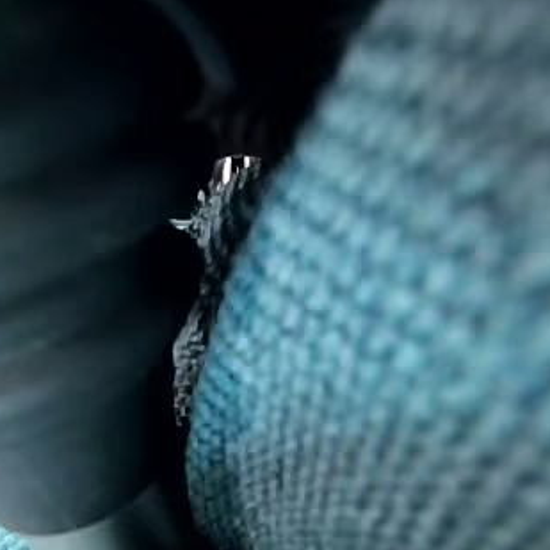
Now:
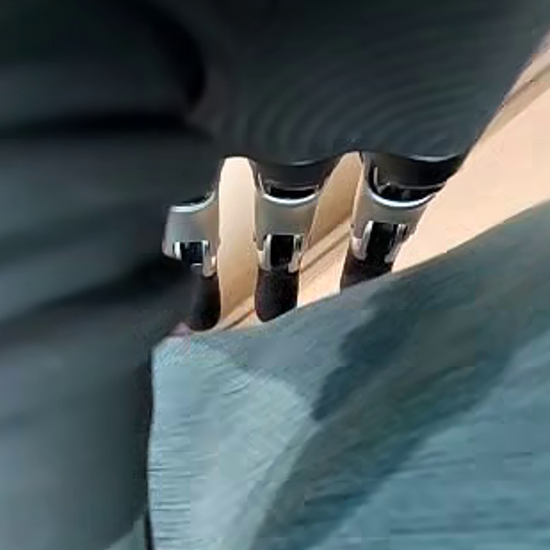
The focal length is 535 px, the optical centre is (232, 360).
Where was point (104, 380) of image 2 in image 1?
on the gripper
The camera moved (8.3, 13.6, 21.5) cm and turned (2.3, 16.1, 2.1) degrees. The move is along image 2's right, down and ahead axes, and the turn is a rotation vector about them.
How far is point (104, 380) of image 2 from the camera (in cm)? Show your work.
Match in image 1: it moves with the camera, so can't triangulate
Estimated depth ≈ 5.5 cm
